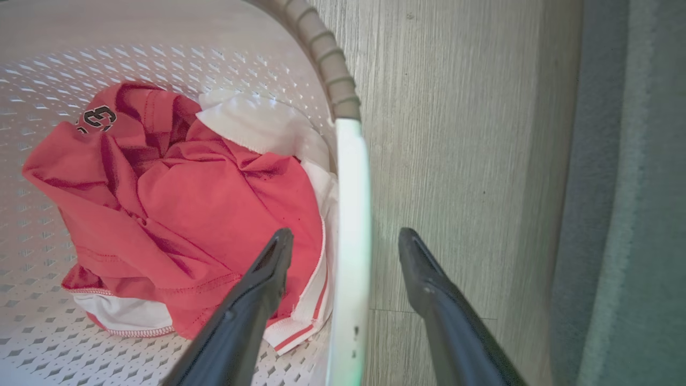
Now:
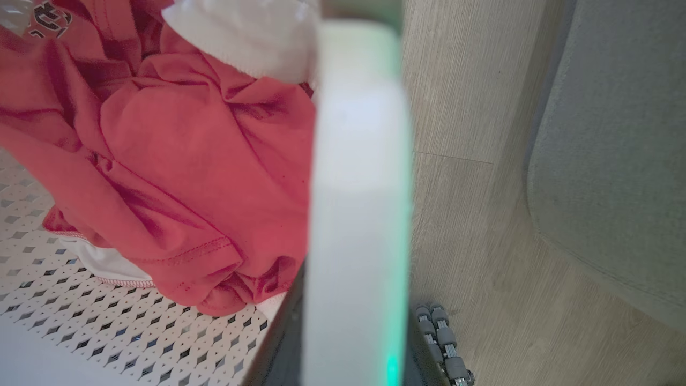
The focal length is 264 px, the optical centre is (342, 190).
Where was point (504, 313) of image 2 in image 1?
out of view
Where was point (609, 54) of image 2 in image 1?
out of view
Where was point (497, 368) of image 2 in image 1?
out of view
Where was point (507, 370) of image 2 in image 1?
out of view
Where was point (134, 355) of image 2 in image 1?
out of view
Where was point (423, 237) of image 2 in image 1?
out of view
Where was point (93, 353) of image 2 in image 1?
out of view
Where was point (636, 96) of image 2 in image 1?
out of view
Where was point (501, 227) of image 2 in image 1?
out of view
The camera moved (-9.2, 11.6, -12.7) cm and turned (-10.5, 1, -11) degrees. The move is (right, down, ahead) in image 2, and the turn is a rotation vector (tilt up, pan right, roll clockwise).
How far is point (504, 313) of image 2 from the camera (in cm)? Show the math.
In image 1: out of view, so can't triangulate
Depth ≈ 42.0 cm
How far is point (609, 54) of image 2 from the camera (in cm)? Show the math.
In image 1: out of view, so can't triangulate
Depth ≈ 19.2 cm
